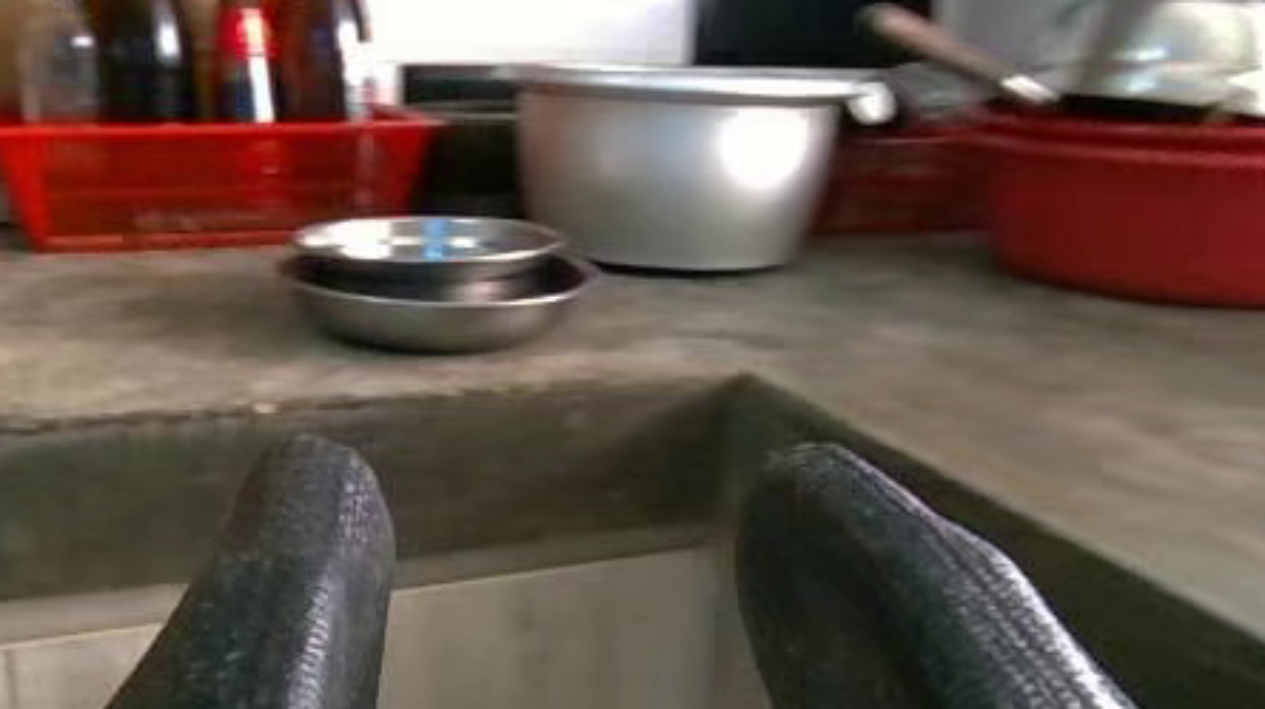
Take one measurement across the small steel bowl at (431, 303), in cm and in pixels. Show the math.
Actual span ~ 12.7 cm
Edge pixels: (303, 305), (571, 302)
Span in the image = sqrt((571 - 303)**2 + (305 - 302)**2) = 268 px
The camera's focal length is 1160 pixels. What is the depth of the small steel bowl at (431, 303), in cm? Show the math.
Depth = focal length * actual span / span in the image = 1160 * 12.7 / 268 = 55.0 cm
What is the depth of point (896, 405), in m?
0.49
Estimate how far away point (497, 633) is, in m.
0.54
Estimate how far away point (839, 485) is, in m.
0.09
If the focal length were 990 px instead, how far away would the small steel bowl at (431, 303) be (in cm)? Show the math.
Depth = focal length * actual span / span in the image = 990 * 12.7 / 268 = 46.9 cm
